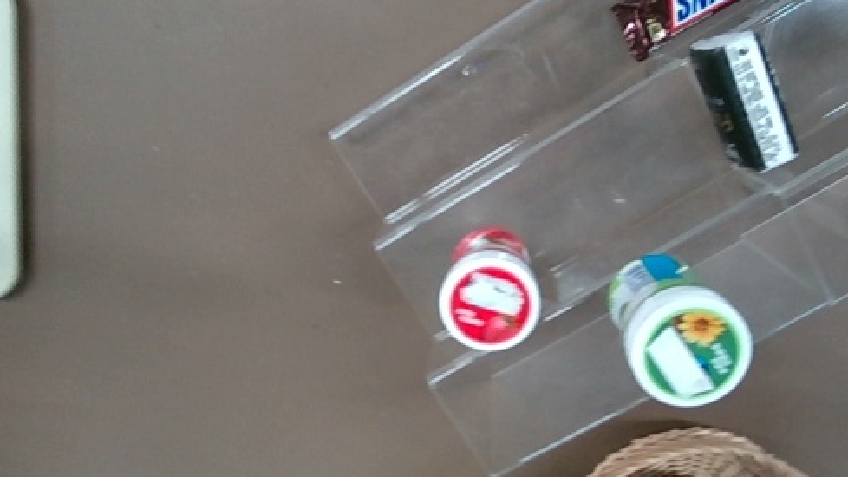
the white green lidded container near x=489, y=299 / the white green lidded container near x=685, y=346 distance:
10.8 centimetres.
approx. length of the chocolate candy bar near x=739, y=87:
7.8 centimetres.
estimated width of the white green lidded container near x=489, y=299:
5.3 centimetres.
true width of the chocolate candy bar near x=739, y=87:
3.5 centimetres.
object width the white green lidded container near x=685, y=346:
5.1 centimetres.
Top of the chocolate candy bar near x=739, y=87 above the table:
14.4 centimetres.
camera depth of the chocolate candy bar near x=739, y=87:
35.9 centimetres.
